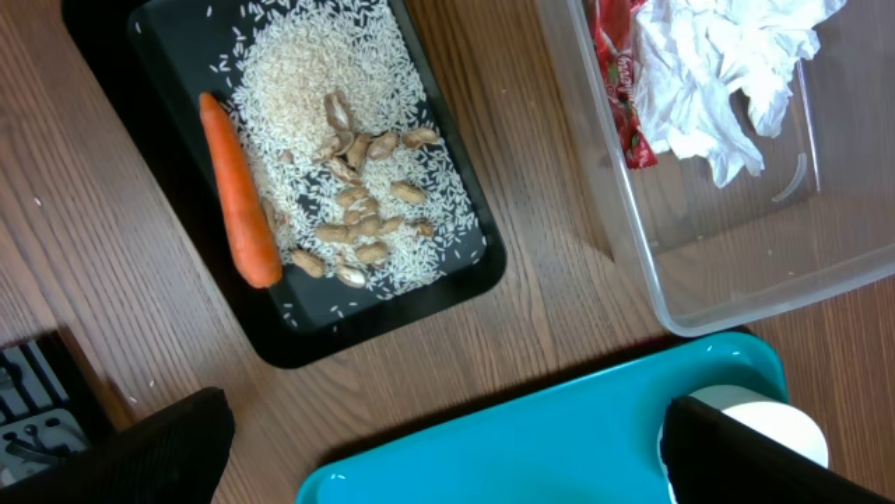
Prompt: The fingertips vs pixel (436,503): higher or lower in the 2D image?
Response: higher

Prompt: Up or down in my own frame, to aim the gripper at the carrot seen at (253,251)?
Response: down

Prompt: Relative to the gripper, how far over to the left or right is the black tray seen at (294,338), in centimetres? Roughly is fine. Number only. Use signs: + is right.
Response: -12

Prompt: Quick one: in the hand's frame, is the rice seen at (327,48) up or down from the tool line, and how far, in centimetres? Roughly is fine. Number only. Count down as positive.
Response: -6

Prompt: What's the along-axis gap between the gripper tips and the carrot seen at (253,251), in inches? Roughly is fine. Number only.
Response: 8

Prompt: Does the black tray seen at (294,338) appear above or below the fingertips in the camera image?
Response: above

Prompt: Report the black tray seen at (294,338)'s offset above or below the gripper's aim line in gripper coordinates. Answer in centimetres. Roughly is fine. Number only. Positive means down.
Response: 14

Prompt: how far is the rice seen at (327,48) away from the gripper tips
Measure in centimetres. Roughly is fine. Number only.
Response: 27

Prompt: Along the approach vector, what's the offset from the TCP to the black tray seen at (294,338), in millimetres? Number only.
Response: 215

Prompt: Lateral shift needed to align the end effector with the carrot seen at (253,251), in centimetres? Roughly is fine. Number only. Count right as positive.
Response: -13

